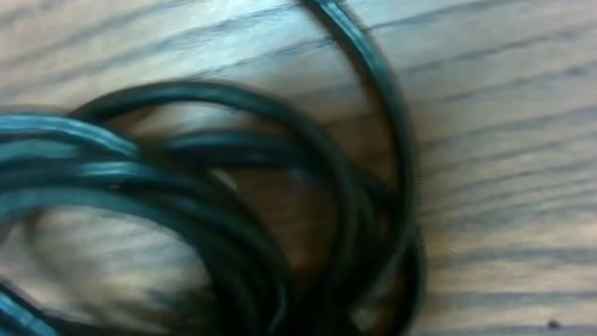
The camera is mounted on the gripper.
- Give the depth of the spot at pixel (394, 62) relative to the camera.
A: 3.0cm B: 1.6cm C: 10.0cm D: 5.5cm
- C
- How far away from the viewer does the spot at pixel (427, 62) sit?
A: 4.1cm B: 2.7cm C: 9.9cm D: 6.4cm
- C
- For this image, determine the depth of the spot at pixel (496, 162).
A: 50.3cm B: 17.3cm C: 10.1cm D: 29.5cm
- C
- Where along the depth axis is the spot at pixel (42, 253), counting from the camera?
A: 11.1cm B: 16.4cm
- A
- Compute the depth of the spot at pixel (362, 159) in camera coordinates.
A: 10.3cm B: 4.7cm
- A
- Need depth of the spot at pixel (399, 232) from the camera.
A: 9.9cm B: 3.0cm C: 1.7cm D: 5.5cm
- A
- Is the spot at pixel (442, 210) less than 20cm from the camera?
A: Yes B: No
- A
